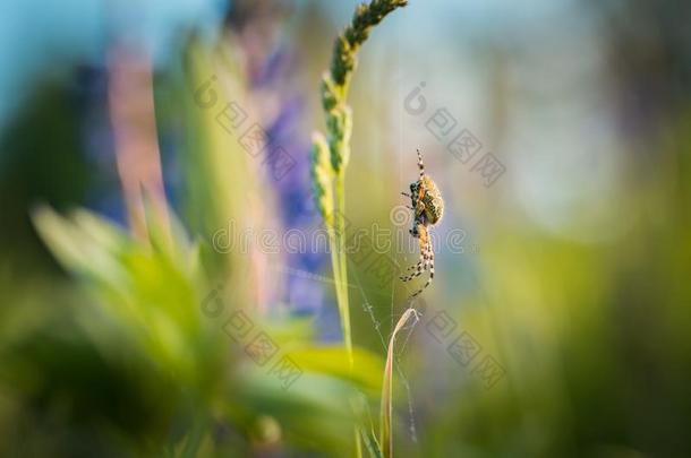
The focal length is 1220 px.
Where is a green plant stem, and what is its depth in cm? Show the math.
Pixel: (342, 259)
Edge pixels: (340, 173), (351, 368)
Span in pixels = sqrt((351 - 340)**2 + (368 - 173)**2) = 195 px
Actual span ~ 3.7 cm
Depth = focal length * actual span / span in pixels = 1220 * 3.7 / 195 = 23.1 cm
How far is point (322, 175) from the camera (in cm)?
23.0
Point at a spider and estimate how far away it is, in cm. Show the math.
Pixel: (423, 219)
Edge pixels: (419, 150), (419, 293)
Span in pixels = 293 - 150 = 143 px
Actual span ~ 2.9 cm
Depth = focal length * actual span / span in pixels = 1220 * 2.9 / 143 = 24.7 cm
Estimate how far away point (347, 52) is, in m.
0.23
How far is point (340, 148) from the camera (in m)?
0.23
